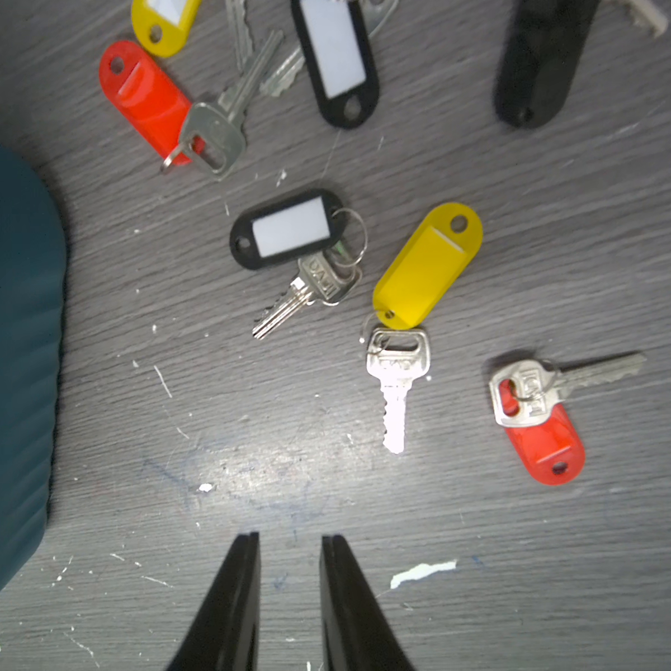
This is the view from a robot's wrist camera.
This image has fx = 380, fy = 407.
Report the distance the yellow-tagged key at 441,247 lies ahead of the fingertips along the gripper's heading.
A: 3 inches
B: 6 inches
A
Camera view: the red-tagged key at 143,91 left or right of the gripper?
A: left
B: right
A
I need to line up with the yellow-tagged key at 441,247. How far sideways?
A: 2 inches to the left
B: 2 inches to the right
B
